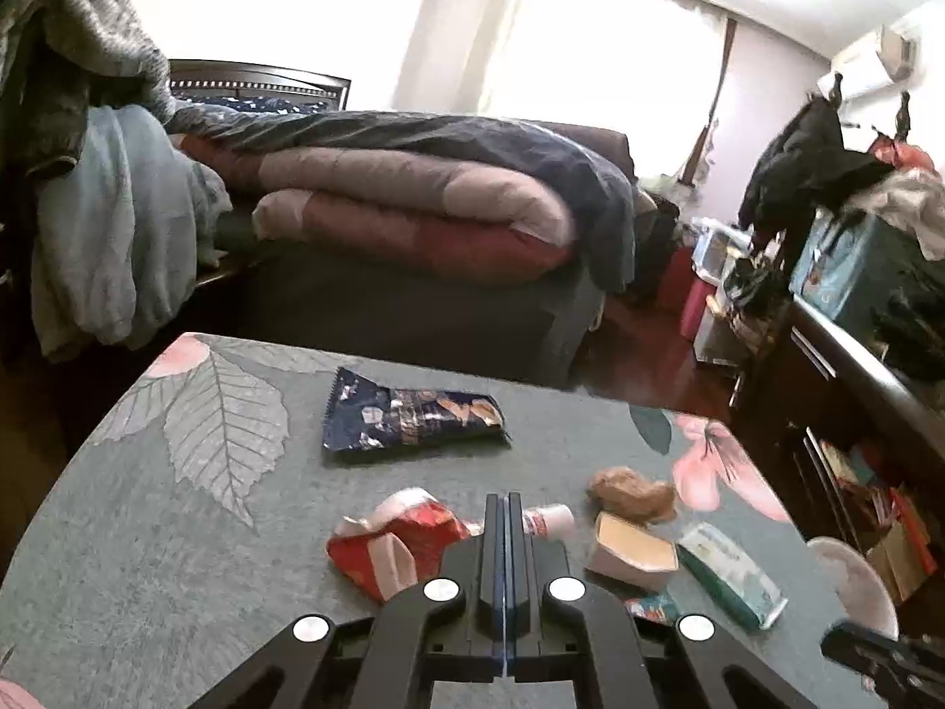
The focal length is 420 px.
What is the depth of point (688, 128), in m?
2.27
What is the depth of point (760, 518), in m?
0.30
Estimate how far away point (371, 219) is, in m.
0.56
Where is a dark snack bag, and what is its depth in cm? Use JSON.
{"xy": [368, 418], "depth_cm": 26.5}
